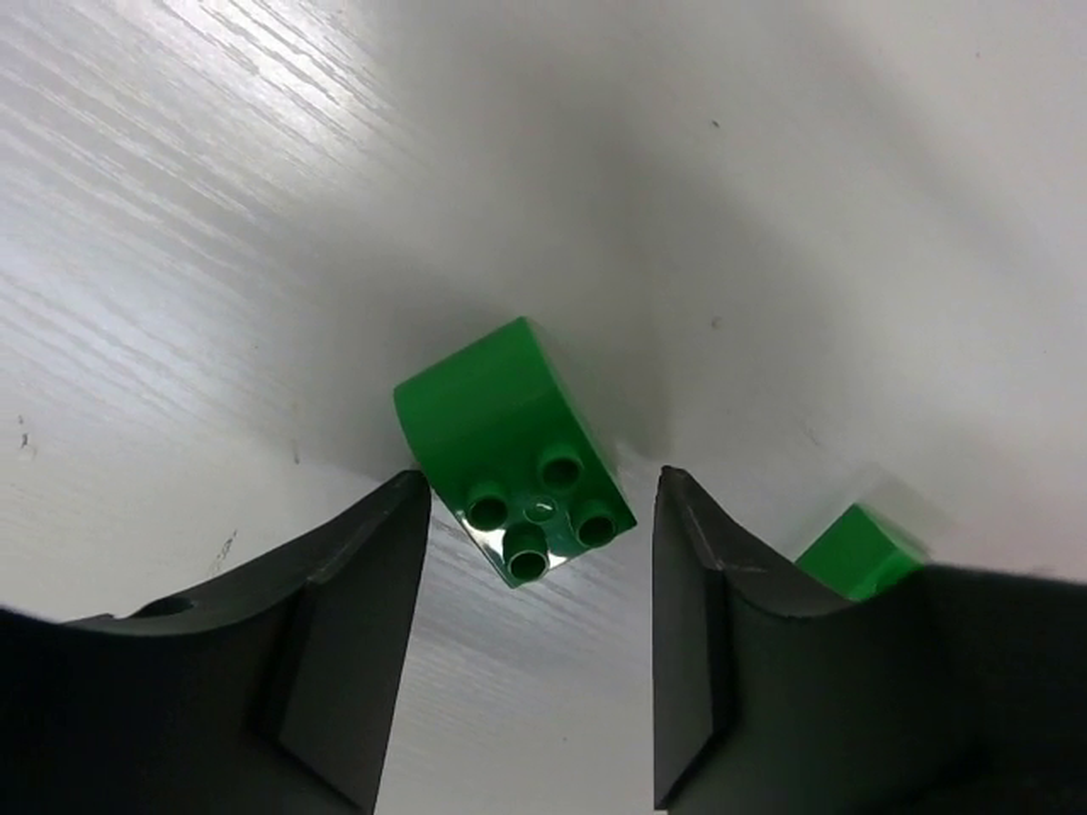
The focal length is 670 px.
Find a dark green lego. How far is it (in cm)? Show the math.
Pixel: (503, 449)
Edges: (453, 355), (565, 561)
Apparent size = sqrt((565 - 453)^2 + (561 - 355)^2) = 234 px
Actual size ≈ 4.9 cm
Distance from the camera = focal length * actual size / apparent size = 670 * 4.9 / 234 = 14.0 cm
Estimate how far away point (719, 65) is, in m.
0.12
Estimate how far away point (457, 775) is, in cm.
20.0
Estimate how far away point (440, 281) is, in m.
0.13
